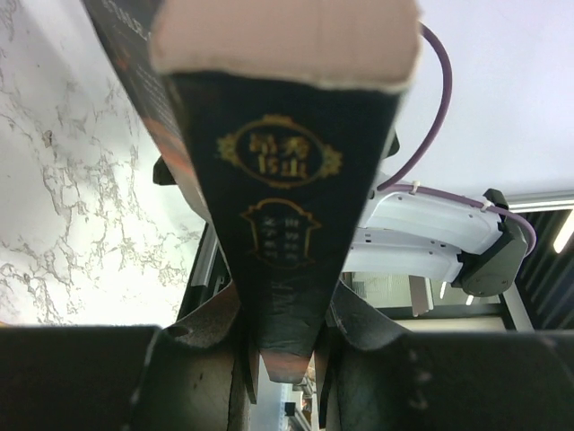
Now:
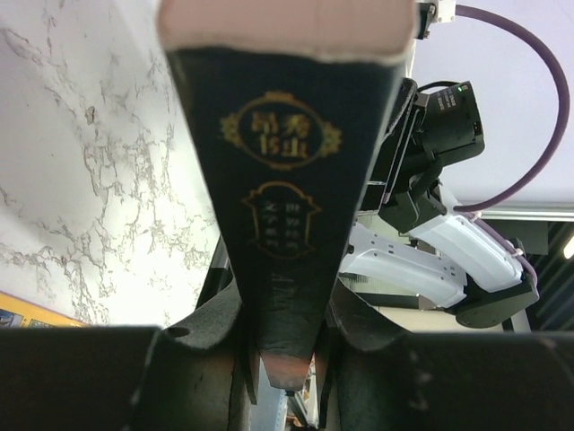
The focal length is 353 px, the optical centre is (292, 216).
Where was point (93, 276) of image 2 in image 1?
[60, 293]
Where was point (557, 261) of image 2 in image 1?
[549, 257]
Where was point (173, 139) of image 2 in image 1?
[138, 160]
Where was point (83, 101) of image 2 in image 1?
[39, 126]
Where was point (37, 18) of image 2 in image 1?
out of view
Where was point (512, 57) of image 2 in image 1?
[463, 59]
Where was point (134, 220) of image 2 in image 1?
[101, 238]
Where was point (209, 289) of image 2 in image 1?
[189, 305]
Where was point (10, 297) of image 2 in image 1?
out of view
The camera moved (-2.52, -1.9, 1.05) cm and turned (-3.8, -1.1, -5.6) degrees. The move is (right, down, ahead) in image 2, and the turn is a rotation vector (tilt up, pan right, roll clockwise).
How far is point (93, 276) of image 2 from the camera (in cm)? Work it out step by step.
Match in image 1: (60, 293)
Lens distortion: small
With the camera's turn undone = (60, 293) rotated by (3.8, 1.1, 5.6) degrees = (67, 246)
Parallax in y = 246 - 276 = -30 px
Pixels from centre = 246 - 216 = 30 px
Depth = (focal length × move down - pixels from centre × move ahead) / parallax = (353 × (-1.9) - 30 × 1.05) / (-30) = (-670.7 - 31.5) / (-30) = -702.2 / (-30) = 23.4 cm
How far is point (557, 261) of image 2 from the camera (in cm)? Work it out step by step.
Match in image 1: (549, 257)
Lens distortion: small
With the camera's turn undone = (549, 257) rotated by (3.8, 1.1, 5.6) degrees = (553, 259)
Parallax in x = 553 - 557 = -4 px, too small to triangulate
Estimated depth ≈ 325.2 cm
